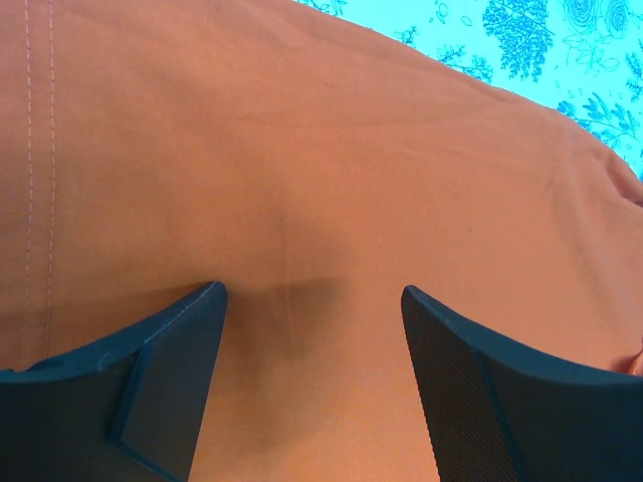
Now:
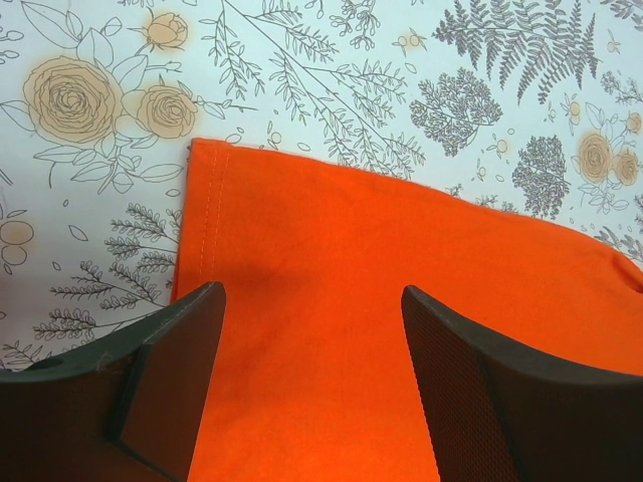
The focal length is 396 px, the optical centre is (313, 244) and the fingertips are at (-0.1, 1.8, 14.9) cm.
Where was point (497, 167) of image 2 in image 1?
[463, 4]
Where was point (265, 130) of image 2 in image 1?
out of view
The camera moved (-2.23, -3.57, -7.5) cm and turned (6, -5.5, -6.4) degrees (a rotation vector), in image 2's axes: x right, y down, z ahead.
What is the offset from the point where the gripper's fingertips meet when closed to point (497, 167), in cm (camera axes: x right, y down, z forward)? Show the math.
Same point in image 1: (463, 4)
Lens distortion: small
Without the rotation = (463, 4) rotated by (-6, 5.5, 6.4) degrees = (522, 68)
Disparity in y = 68 - 167 = -99 px
Pixels from centre = 68 - 244 = -176 px
Depth = (focal length × move down - pixels from centre × move ahead) / disparity = (396 × (-3.57) - (-176) × (-7.5)) / (-99) = (-1413.72 - 1320) / (-99) = -2733.72 / (-99) = 27.6 cm
Right of the camera ≈ 13.0 cm
Down from the camera ≈ -5.5 cm
From the fingertips = (right, down, depth) - fingertips = (13.0, -5.5, 27.6) - (-0.1, 1.8, 14.9) = (13.1, -7.3, 12.7) cm
Would closing now pinch that exact spot? no
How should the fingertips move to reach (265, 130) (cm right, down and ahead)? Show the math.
Same point in image 1: out of view, so can't triangulate
Estimated depth ≈ 21.3 cm
Right of the camera = (x - centre x) × depth / focal length = (265 - 313) × 21.3 / 396 = -2.6 cm
Down from the camera = (y - centre y) × depth / focal length = (130 - 244) × 21.3 / 396 = -6.1 cm
From the fingertips = (right, down, depth) - fingertips = (-2.6, -6.1, 21.3) - (-0.1, 1.8, 14.9) = (-2.5, -7.9, 6.4) cm
Would closing now pinch that exact spot? no
